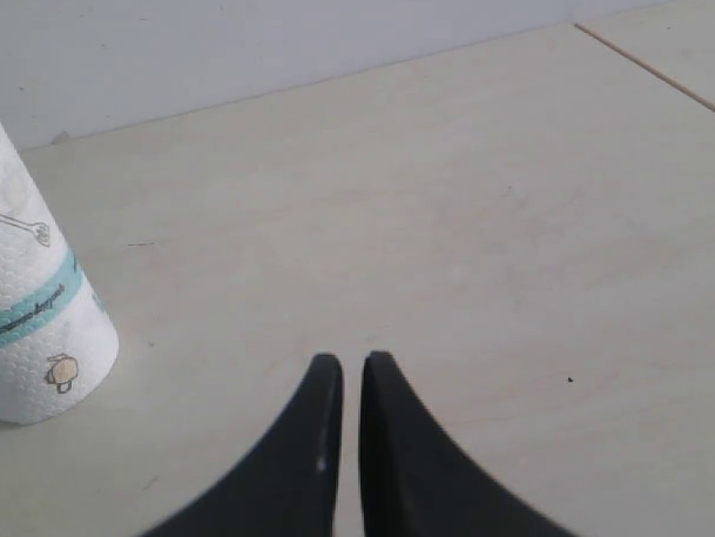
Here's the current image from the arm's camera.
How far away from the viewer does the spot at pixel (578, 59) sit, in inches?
23.4
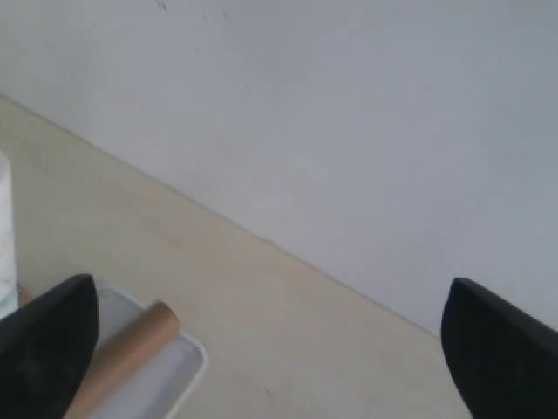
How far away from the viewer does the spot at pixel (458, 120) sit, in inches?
20.5
